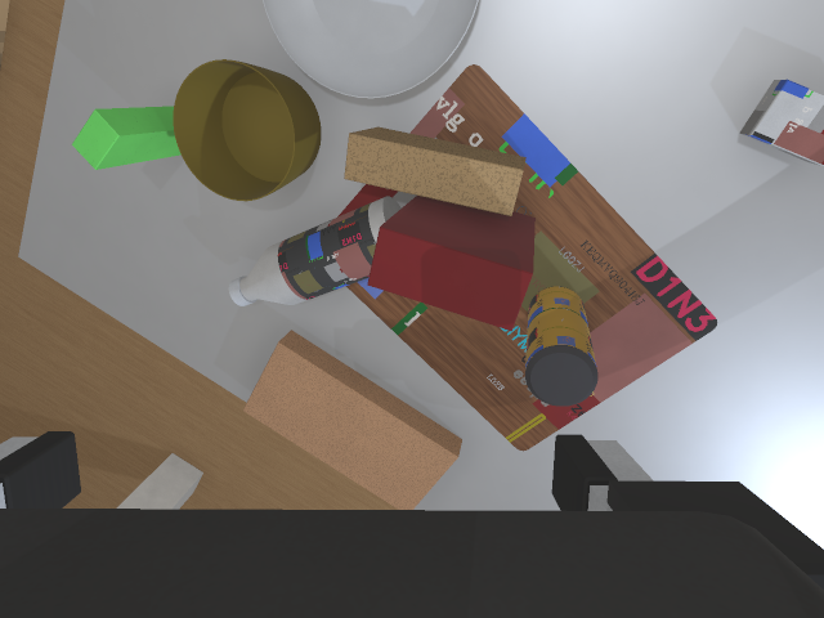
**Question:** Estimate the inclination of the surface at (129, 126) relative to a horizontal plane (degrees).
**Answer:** 90

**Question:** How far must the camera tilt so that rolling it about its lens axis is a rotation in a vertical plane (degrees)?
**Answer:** 63

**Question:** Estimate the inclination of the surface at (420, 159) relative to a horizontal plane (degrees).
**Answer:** 0

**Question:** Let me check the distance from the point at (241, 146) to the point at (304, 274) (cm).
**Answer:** 14.8

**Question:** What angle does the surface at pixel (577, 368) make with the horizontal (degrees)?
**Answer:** 0

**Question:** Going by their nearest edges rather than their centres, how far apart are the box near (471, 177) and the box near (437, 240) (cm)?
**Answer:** 0.7

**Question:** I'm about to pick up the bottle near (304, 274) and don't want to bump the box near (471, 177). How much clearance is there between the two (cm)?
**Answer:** 1.8

